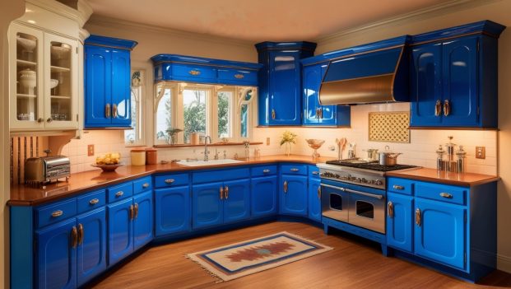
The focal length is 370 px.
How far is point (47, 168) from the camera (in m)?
3.00
